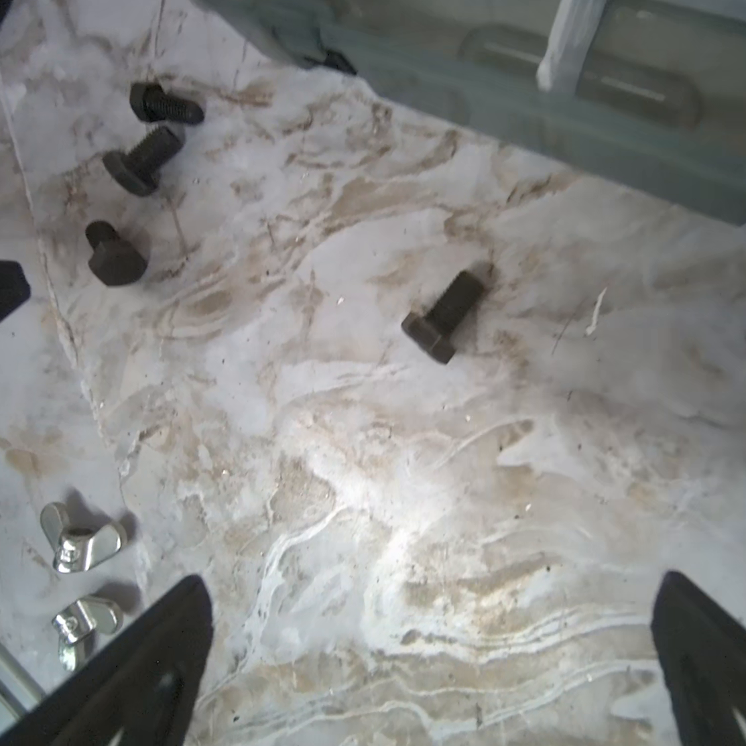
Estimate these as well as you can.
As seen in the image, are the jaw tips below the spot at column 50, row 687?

no

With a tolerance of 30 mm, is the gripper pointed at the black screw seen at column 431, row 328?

yes

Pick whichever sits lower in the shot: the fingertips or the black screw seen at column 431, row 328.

the fingertips

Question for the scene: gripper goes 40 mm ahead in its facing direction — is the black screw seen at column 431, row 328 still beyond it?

yes

